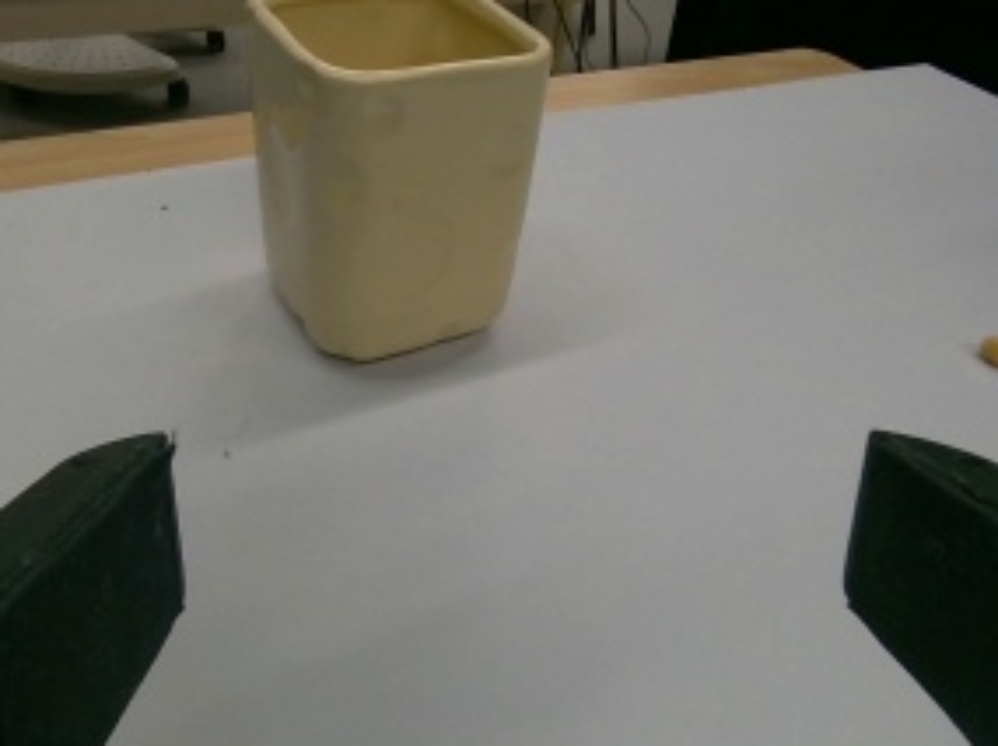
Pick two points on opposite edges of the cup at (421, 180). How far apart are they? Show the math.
True size ≈ 9.4 cm
Edge pixels: (260, 180), (530, 180)
Size in pixels = 530 − 260 = 270 px
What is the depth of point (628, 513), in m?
0.248
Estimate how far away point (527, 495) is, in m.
0.250
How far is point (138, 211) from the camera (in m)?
0.350
